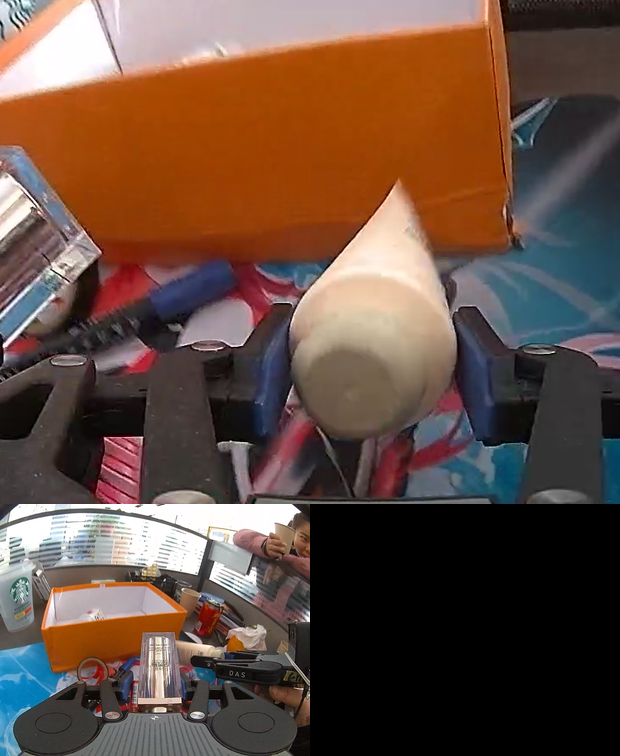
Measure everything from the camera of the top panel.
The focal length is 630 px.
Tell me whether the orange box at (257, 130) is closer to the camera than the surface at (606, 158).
yep
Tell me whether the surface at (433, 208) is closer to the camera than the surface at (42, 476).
nope
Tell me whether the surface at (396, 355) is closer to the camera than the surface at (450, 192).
yep
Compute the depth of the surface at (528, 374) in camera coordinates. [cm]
It's about 10.0 cm away.
